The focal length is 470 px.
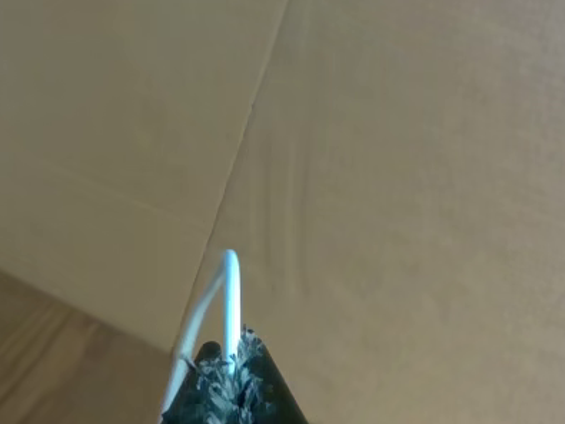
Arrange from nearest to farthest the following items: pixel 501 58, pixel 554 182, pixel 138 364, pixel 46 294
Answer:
pixel 501 58 < pixel 554 182 < pixel 138 364 < pixel 46 294

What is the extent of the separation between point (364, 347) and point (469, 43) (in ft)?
0.91

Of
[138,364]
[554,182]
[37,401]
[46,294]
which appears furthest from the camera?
[46,294]

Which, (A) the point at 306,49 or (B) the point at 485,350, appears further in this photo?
(B) the point at 485,350

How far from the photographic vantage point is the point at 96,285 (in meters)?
0.50

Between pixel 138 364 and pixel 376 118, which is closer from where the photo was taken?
pixel 376 118

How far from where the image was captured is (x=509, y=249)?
0.39 m

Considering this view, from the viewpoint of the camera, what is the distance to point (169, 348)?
513 millimetres

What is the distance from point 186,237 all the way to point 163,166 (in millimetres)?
73

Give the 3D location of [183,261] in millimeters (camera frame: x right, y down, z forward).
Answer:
(-100, 50, 458)

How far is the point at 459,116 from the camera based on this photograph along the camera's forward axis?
1.165ft

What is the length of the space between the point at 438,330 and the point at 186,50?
1.066 feet

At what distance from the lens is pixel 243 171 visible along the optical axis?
1.325ft

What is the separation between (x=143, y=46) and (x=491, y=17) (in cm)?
25.4

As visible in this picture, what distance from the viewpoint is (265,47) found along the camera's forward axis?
357mm

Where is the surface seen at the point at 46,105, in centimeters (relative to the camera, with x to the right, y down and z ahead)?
(-22.2, -10.1, 41.4)

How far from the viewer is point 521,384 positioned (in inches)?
17.34

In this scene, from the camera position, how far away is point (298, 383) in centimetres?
49.3

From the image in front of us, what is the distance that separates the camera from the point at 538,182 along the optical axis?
14.42 inches

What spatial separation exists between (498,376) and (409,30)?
1.019 feet

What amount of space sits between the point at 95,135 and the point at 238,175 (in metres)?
0.14

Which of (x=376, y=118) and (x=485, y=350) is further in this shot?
(x=485, y=350)

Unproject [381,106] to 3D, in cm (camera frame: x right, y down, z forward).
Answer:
(7.2, -7.8, 36.1)
